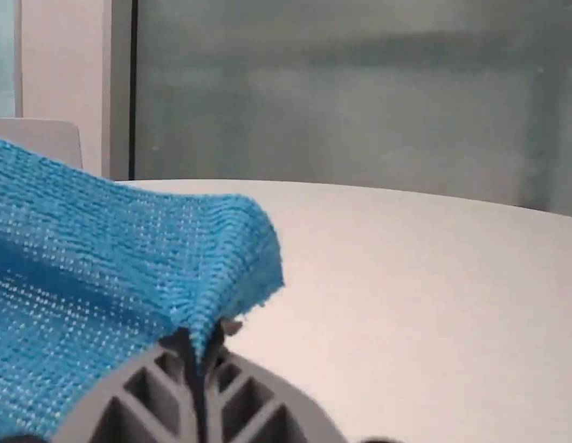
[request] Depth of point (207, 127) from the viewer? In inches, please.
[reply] I'd estimate 45.2 in.
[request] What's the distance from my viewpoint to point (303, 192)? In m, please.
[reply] Approximately 0.693 m.
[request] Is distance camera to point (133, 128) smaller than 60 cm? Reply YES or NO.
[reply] NO
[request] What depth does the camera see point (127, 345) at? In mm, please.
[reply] Close to 117 mm.
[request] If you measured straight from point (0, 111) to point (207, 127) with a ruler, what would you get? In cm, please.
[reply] Estimated: 109.2 cm.
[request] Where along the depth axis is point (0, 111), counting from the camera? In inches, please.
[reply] 69.8 in, roughly.
